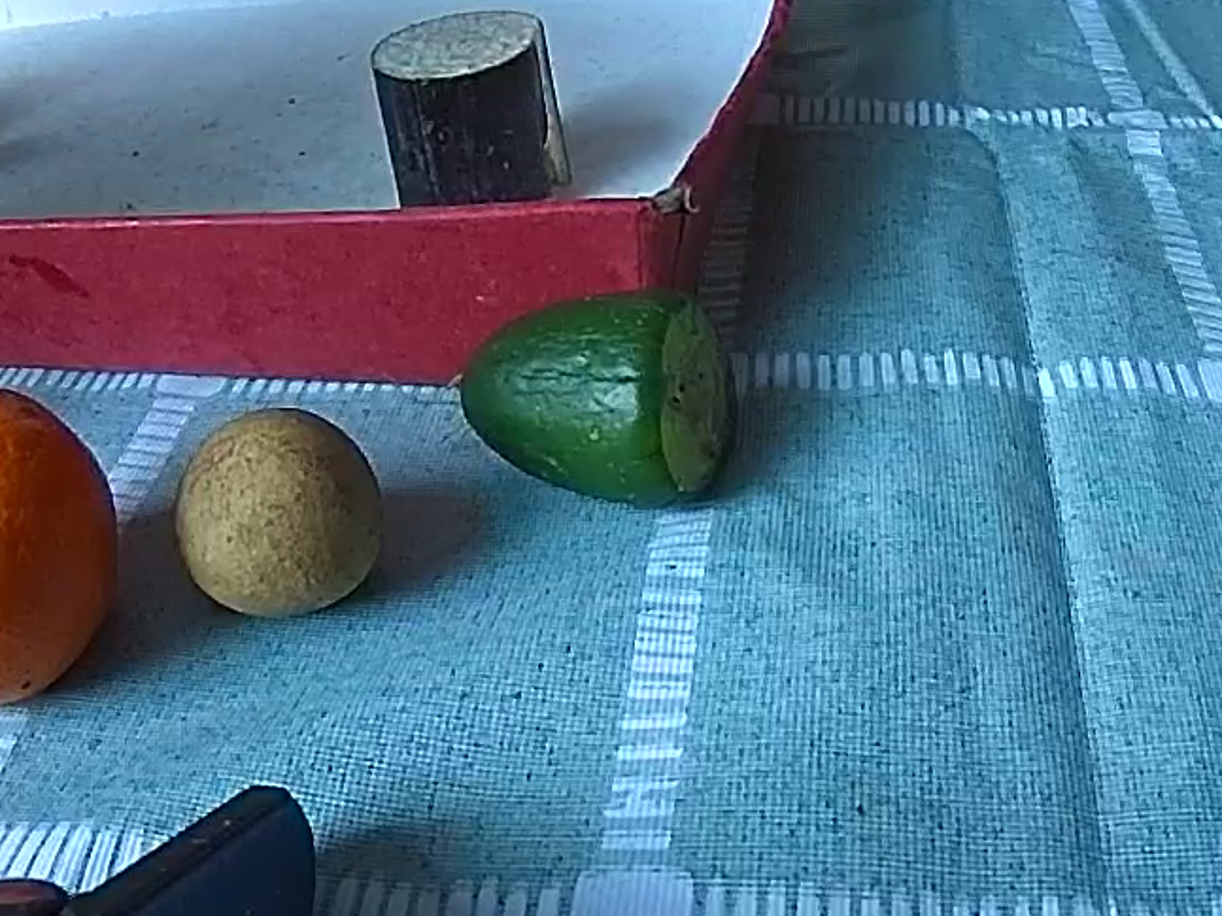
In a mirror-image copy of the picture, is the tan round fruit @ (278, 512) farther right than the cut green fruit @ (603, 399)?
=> yes
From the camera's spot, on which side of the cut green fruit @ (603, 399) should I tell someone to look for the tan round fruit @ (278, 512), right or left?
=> left
